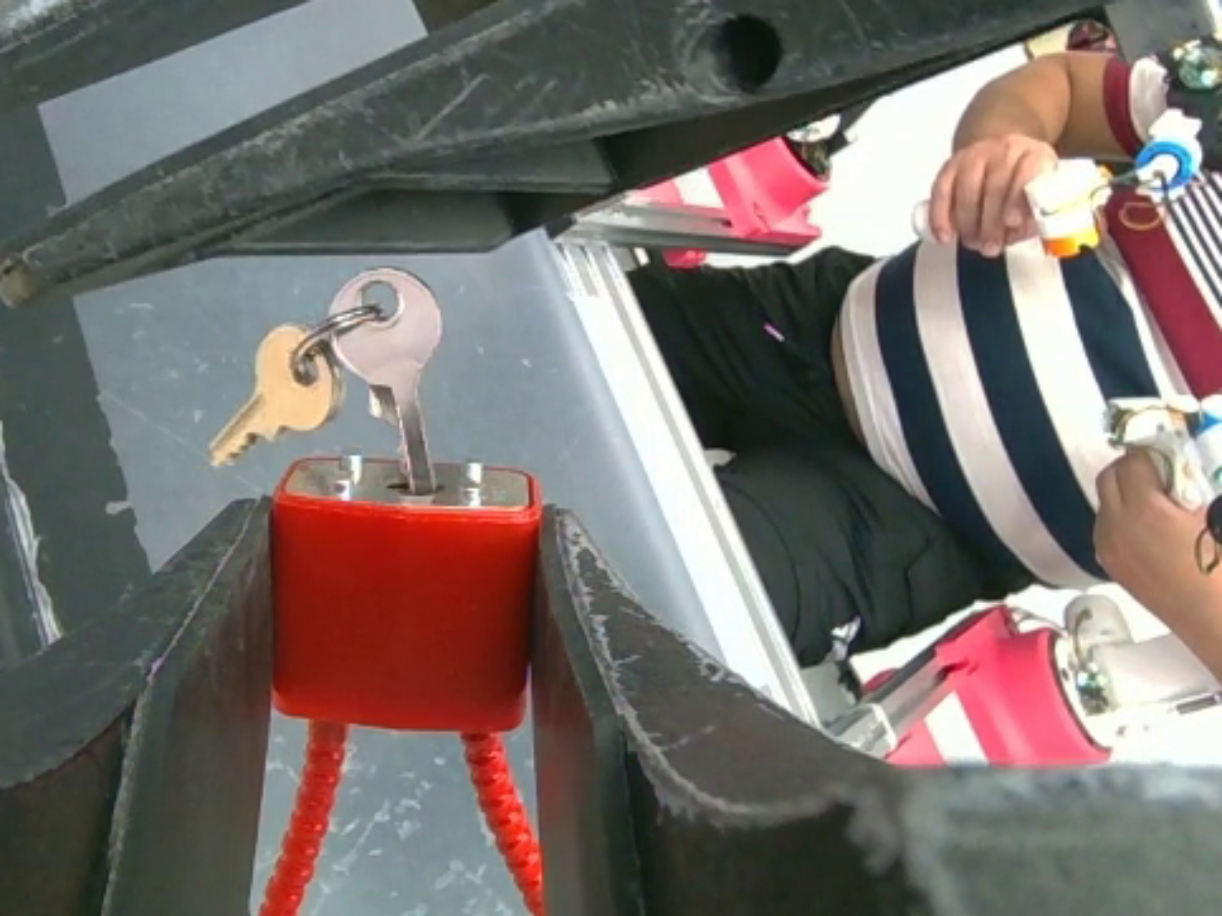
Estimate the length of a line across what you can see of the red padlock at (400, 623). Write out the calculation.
Actual span ≈ 2.7 cm
Edge pixels: (396, 727), (407, 487)
Span in pixels = √((407 − 396)² + (727 − 487)²) = 240 px
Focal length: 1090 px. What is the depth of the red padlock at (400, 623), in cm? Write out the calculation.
Distance = focal length × actual span / span in pixels = 1090 × 2.7 / 240 = 12.3 cm
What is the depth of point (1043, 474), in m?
0.943
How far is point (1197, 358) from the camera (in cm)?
84.7
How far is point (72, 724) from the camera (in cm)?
7.2
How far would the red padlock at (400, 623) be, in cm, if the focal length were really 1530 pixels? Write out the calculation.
Distance = focal length × actual span / span in pixels = 1530 × 2.7 / 240 = 17.2 cm
